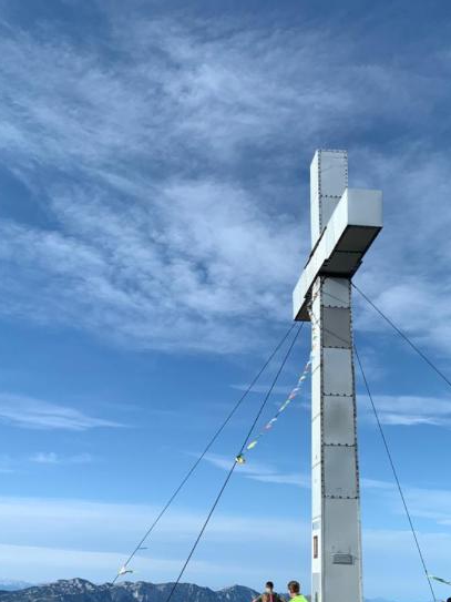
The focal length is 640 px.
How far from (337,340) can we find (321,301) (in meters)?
0.93

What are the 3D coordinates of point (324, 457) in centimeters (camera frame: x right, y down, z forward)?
(198, 315, 1272)

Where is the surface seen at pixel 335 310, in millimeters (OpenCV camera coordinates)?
(2375, 236, 13841)

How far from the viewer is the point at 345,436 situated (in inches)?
508

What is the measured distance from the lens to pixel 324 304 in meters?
13.8

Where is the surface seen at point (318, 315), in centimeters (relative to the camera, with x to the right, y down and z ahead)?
(202, 33, 1390)

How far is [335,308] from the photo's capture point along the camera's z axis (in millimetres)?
13851

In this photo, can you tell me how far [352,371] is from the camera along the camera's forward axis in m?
13.4

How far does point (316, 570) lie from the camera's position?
1240 cm

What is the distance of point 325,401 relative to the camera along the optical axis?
13.1 m

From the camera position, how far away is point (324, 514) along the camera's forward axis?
485 inches

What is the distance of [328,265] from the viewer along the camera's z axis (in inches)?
543

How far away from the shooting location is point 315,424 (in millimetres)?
13337
